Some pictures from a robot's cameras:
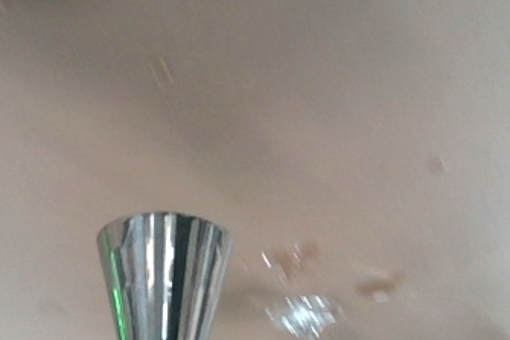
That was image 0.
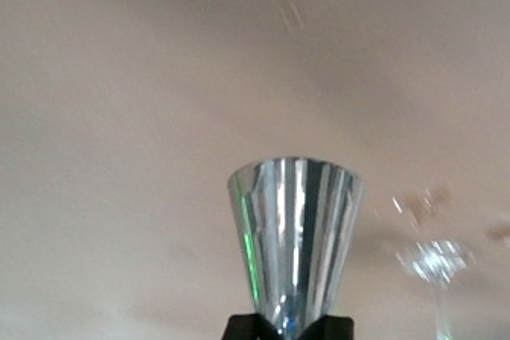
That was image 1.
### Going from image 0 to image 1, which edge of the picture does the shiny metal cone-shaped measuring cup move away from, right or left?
left

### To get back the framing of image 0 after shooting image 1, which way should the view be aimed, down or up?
up

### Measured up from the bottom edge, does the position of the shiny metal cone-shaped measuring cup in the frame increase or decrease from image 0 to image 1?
increase

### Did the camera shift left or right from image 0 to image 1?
left

